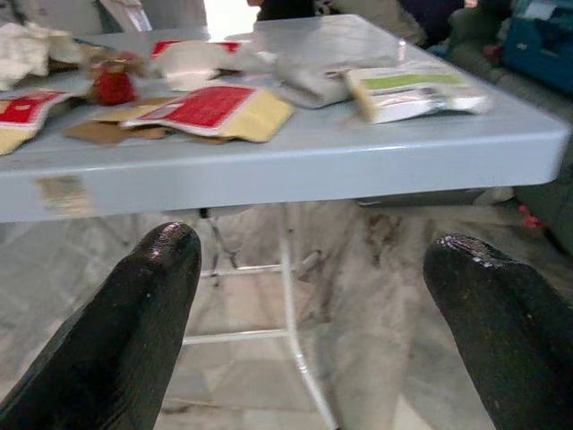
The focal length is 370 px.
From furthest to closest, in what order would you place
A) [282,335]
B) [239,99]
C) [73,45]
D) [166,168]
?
[282,335]
[73,45]
[239,99]
[166,168]

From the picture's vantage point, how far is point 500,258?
3.12 inches

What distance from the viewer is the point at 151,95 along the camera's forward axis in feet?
1.26

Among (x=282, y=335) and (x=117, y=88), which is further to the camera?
(x=282, y=335)

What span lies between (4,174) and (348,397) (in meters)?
0.83

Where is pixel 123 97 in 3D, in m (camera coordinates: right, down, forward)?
(-0.165, -0.117, 0.358)

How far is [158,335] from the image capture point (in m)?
0.07

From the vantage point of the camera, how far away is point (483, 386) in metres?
0.08

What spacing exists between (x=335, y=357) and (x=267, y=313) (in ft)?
0.75

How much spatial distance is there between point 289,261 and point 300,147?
558 millimetres

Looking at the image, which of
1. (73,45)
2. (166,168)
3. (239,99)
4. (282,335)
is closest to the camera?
(166,168)

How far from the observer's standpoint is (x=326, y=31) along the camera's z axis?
2.282ft

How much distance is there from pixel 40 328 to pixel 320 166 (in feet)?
3.63

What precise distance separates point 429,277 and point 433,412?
0.89 meters

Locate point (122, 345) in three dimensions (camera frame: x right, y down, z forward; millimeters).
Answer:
(-27, 21, 58)

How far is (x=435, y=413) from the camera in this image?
2.709 feet

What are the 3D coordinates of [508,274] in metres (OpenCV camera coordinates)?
(0.044, 0.012, 0.073)

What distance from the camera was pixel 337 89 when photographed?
0.32 m

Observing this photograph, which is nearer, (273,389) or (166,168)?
(166,168)

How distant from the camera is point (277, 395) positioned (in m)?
0.86

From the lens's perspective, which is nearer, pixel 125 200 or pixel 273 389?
pixel 125 200

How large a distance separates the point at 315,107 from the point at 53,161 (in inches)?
8.19

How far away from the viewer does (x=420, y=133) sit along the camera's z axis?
26.5 centimetres
